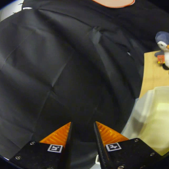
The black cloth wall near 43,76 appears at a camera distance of 18.1 inches.
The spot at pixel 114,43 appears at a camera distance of 24.7 inches.
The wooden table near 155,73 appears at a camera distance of 13.8 inches.
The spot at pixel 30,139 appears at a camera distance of 13.9 inches.
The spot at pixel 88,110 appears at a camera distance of 23.1 inches.
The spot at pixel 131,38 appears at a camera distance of 21.7 inches.
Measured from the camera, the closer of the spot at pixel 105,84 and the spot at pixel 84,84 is the spot at pixel 84,84.
